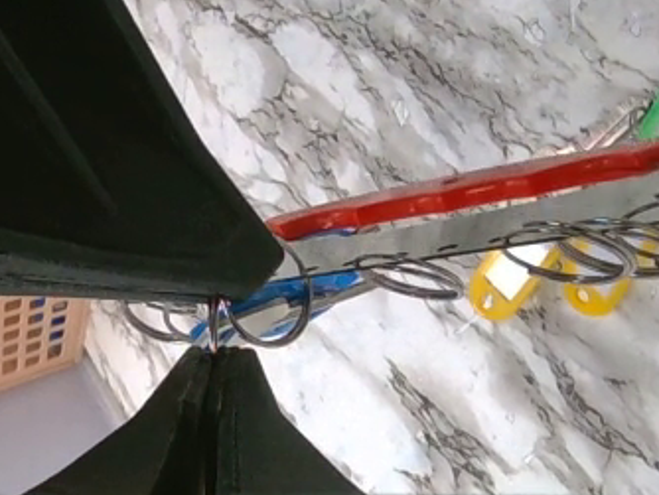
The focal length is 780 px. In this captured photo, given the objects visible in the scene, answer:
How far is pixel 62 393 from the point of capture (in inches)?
27.03

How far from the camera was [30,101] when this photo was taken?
0.382ft

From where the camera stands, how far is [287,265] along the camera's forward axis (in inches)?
6.19

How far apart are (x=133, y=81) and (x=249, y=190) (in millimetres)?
282

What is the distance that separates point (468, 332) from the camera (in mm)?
320

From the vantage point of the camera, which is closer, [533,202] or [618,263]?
[533,202]

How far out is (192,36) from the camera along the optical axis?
0.421m

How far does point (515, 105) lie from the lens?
27.7 cm

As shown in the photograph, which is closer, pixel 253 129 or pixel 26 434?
pixel 253 129

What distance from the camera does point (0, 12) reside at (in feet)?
0.405

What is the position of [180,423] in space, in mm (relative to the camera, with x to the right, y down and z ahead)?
(-20, 23, 101)

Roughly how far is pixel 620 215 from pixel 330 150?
0.624ft

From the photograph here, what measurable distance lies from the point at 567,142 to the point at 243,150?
0.631ft

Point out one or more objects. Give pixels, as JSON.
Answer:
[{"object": "red-and-silver metal keyring", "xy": [486, 192]}]

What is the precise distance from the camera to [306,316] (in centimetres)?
16.5

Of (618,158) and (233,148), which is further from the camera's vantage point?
(233,148)

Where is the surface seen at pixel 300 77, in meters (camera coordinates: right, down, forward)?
(-0.014, -0.078, 0.361)

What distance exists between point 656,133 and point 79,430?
57.3 cm
